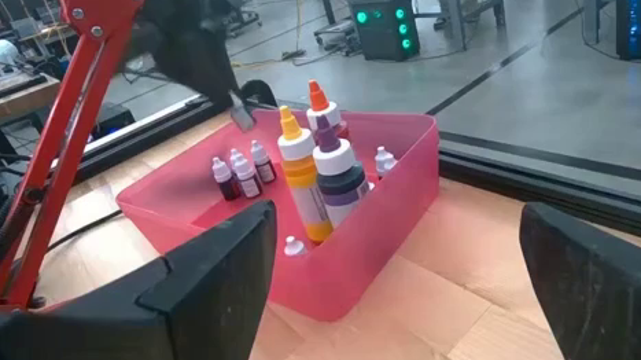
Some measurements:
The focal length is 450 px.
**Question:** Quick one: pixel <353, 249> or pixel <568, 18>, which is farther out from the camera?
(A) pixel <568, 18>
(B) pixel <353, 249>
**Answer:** (A)

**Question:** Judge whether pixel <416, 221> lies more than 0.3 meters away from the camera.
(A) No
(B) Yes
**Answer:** (B)

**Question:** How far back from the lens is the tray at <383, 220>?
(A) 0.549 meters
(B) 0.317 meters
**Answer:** (B)

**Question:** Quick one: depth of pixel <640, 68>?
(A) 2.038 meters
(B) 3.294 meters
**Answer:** (A)

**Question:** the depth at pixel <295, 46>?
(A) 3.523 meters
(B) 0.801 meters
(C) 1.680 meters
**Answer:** (A)

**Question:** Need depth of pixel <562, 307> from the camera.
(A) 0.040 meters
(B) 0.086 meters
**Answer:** (B)

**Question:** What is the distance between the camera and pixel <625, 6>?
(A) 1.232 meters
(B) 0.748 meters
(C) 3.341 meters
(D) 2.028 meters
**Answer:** (D)

